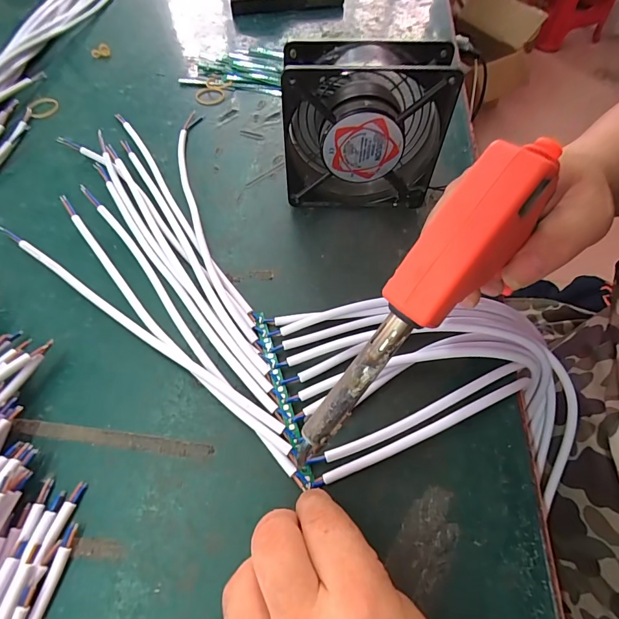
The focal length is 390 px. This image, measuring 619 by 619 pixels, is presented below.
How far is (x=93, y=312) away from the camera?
0.292 meters

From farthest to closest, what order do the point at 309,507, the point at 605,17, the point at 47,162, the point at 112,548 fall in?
1. the point at 605,17
2. the point at 47,162
3. the point at 112,548
4. the point at 309,507

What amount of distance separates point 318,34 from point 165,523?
58.1 centimetres

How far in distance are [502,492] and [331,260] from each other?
0.658 feet

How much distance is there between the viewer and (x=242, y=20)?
20.79 inches

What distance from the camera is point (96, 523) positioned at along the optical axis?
221 millimetres

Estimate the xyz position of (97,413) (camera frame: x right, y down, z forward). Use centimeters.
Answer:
(-14.0, 6.9, 25.5)

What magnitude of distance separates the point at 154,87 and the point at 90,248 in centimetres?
23.9

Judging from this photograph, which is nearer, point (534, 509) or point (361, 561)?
point (361, 561)

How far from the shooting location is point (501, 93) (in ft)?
5.066

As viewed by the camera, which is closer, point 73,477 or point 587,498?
point 73,477

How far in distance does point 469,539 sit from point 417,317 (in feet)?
0.465

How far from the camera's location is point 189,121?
0.415 metres

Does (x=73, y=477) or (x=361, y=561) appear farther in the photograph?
(x=73, y=477)

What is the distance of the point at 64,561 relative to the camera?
0.209 metres

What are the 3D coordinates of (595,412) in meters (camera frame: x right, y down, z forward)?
(0.203, 0.073, 0.274)

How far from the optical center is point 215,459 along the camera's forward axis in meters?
0.239

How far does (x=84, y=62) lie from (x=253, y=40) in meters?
0.212

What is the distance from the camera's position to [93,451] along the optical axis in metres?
0.242

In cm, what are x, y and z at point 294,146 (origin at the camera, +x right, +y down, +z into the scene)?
(-1.3, -14.2, 33.7)

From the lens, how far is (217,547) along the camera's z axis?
21.4 centimetres

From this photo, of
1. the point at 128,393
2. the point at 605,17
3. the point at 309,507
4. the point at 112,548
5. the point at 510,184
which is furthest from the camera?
the point at 605,17

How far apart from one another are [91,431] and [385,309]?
0.215 meters
